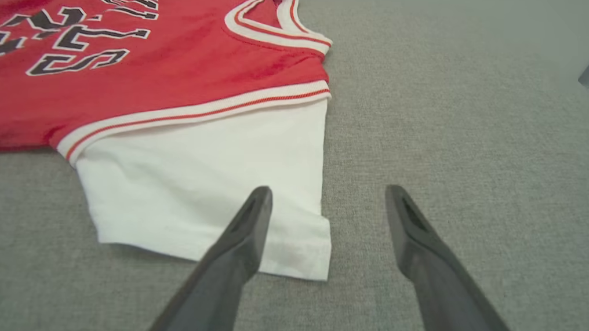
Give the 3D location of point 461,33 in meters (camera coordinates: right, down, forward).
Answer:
(0.187, -0.148, 0.304)

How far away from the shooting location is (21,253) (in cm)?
13.8

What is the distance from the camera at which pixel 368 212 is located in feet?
0.496

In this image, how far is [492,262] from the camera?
137 millimetres

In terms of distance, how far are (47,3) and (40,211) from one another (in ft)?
0.866

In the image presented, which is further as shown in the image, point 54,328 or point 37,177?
point 37,177

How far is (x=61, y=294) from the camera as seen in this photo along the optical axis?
0.422ft

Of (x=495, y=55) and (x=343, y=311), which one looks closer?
(x=343, y=311)

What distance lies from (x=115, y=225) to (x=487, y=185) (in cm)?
19.9

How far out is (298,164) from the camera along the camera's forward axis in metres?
0.162

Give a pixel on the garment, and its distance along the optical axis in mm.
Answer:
(191, 178), 148 mm

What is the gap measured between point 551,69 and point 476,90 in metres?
0.124

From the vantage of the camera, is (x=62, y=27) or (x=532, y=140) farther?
(x=62, y=27)

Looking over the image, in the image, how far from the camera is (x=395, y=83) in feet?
0.734

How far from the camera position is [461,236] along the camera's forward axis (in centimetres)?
14.5

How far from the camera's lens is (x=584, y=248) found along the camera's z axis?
0.456 feet

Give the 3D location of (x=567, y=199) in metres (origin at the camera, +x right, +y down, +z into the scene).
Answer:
(0.169, 0.021, 0.160)

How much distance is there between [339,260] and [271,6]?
273mm
